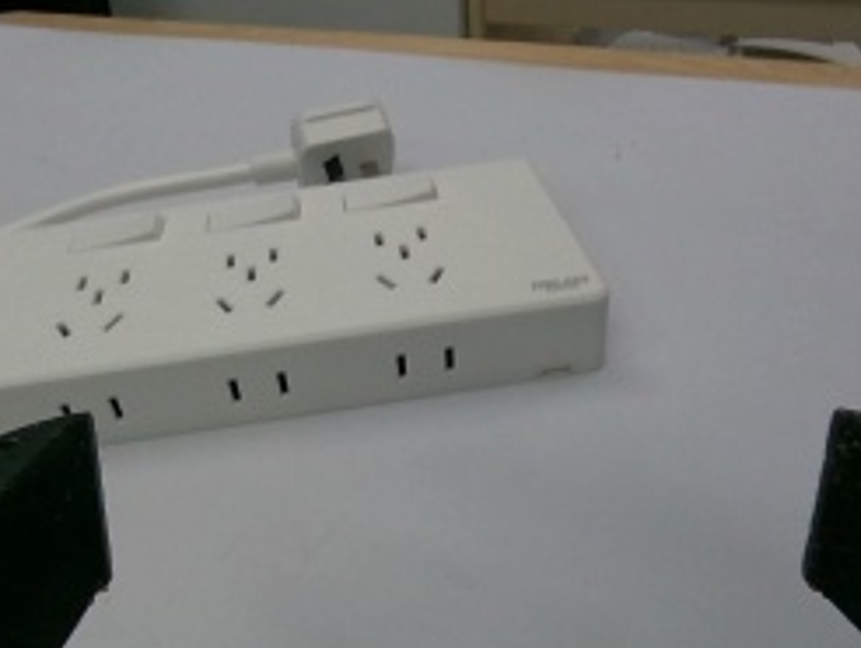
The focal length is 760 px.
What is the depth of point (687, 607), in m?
0.150
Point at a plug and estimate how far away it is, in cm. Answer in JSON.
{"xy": [341, 134], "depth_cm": 27.1}
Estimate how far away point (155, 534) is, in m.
0.179
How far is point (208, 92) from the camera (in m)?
0.411
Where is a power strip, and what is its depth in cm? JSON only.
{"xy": [204, 313], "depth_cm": 20.3}
